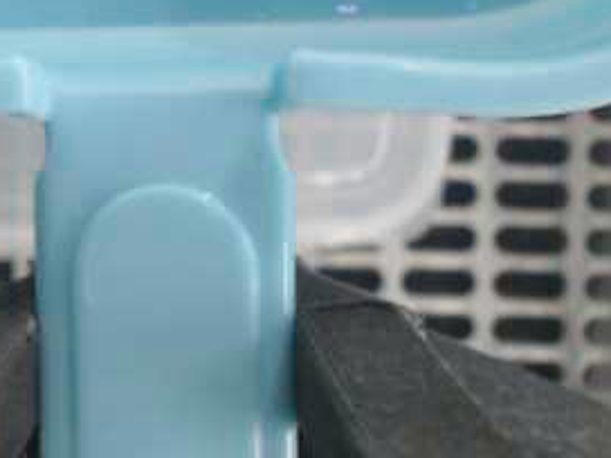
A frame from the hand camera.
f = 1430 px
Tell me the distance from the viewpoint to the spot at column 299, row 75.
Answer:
12.6 cm
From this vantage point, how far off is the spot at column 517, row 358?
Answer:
42.9 cm
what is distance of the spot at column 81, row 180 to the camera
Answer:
12.7 cm
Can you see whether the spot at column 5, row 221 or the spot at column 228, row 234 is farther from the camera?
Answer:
The spot at column 5, row 221
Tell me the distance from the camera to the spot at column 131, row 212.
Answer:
12.6 cm
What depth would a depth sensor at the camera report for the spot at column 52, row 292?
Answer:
12.6 cm
